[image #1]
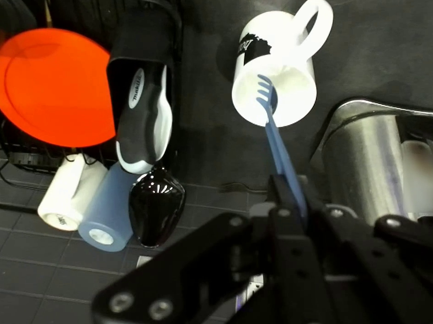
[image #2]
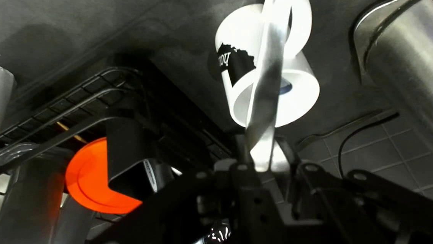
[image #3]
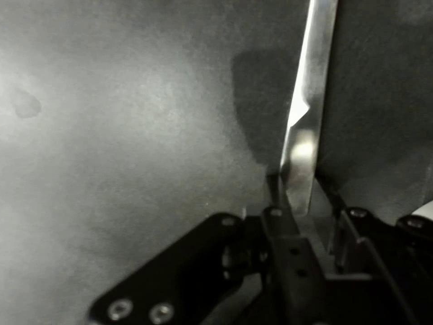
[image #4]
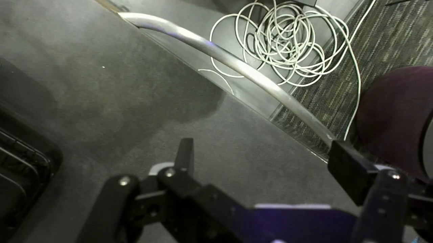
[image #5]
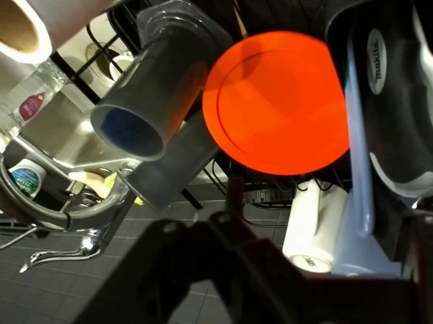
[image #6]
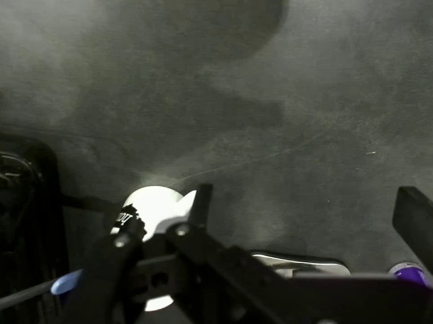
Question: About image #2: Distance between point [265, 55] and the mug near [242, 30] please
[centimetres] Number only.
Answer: 13.2

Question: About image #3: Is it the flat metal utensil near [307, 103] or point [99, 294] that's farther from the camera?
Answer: point [99, 294]

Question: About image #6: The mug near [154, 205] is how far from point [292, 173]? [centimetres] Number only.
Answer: 15.7

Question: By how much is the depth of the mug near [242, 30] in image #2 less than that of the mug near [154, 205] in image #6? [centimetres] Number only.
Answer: 8.8

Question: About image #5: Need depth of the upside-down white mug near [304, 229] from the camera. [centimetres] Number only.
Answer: 41.7

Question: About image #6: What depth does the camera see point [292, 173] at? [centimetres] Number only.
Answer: 37.6

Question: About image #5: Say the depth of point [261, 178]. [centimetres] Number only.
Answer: 44.0

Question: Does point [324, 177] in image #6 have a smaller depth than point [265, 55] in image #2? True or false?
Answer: False

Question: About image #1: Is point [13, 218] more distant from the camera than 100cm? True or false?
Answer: False

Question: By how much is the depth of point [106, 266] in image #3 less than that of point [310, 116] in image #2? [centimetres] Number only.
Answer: 27.0

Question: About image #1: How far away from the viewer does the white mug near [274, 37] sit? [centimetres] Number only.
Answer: 35.0

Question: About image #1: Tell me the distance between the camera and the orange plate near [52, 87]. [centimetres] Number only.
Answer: 41.9

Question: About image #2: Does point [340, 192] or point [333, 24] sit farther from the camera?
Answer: point [333, 24]

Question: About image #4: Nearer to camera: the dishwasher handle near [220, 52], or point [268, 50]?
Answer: dishwasher handle near [220, 52]

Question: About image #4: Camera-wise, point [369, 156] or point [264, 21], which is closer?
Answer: point [264, 21]

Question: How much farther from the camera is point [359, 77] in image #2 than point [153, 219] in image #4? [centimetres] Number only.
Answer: 30.8

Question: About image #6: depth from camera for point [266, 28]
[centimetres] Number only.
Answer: 30.1

